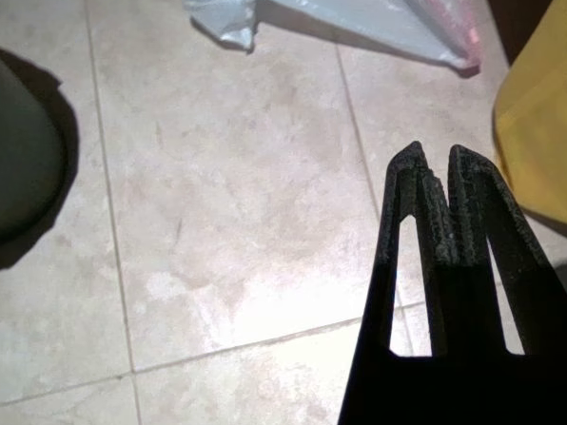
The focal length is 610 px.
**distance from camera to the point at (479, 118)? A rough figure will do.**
75 centimetres.

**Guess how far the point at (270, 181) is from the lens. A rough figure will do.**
76 centimetres.

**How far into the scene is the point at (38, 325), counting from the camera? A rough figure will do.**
75 centimetres.

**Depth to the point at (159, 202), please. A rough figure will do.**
77 centimetres.

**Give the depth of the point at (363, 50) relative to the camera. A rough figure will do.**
78 centimetres.

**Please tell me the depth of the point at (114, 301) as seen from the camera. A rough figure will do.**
74 centimetres.

